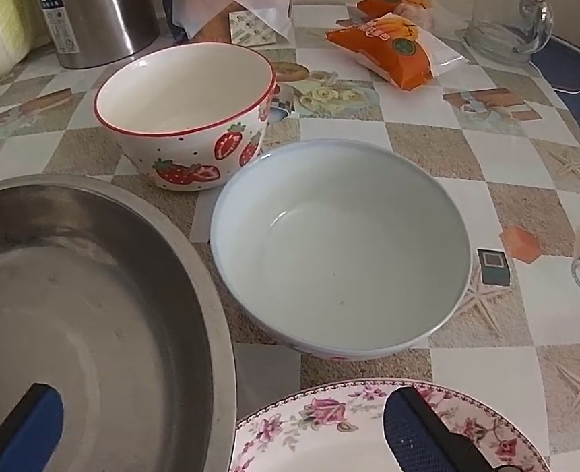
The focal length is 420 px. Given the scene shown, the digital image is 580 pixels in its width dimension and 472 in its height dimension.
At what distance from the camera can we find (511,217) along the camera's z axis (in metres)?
0.257

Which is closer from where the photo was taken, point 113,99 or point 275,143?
point 113,99

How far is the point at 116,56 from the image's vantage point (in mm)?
396

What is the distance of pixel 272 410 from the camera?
15.2 cm

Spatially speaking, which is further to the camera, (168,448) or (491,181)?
(491,181)

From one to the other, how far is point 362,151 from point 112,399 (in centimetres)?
16.9

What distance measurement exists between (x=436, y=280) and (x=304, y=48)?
30.3 cm

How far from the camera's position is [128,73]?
10.18 inches

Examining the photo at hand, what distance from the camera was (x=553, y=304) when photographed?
0.215 meters

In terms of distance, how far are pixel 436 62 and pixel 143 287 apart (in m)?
0.315

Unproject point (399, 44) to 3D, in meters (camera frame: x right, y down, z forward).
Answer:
(0.102, -0.169, 0.330)

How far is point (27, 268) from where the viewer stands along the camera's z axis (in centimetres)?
19.1

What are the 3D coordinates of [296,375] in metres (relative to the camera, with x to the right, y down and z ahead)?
(0.004, 0.067, 0.191)

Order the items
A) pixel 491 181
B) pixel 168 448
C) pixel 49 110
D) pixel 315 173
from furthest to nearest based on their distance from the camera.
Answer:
pixel 49 110, pixel 491 181, pixel 315 173, pixel 168 448

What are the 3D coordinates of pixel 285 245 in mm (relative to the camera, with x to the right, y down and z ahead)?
(-2, 5, 207)

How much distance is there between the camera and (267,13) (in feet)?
1.182

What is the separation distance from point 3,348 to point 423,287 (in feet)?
0.669

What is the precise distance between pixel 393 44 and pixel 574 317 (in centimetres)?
25.9

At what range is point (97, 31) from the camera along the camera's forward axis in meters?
0.367

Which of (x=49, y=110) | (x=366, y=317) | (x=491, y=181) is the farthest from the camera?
(x=49, y=110)

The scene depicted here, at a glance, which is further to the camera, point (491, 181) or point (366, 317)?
point (491, 181)

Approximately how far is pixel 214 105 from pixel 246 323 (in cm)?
17.5

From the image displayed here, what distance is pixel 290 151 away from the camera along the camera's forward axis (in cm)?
20.7
